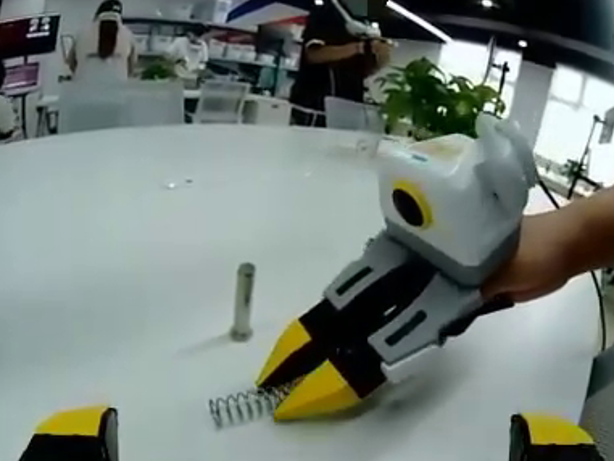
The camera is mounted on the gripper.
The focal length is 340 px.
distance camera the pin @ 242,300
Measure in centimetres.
The distance between the lens and the pin @ 242,300 is 22.0 cm.
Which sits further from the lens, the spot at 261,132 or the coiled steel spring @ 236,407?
Ranking the coiled steel spring @ 236,407 and the spot at 261,132 by depth, the farther comes out as the spot at 261,132.
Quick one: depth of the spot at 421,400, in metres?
The camera is separated from the spot at 421,400 by 0.200 m.
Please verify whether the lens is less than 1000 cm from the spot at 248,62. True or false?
True.
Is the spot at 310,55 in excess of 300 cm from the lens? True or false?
False.
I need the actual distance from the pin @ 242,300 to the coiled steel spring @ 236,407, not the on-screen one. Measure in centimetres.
Going straight from the pin @ 242,300 to the coiled steel spring @ 236,407 covers 7.1 cm.
